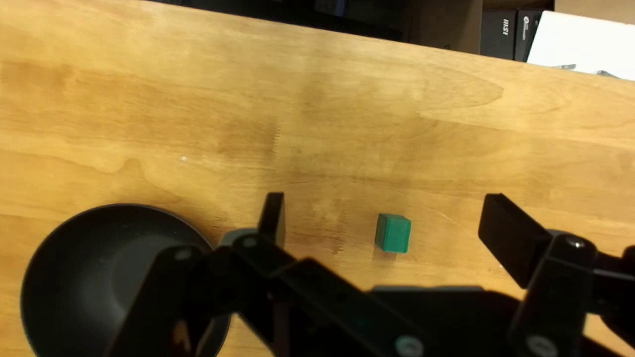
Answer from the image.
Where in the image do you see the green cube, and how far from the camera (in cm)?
column 394, row 232, 35.2 centimeters
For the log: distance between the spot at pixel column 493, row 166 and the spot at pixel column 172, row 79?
about 34.8 centimeters
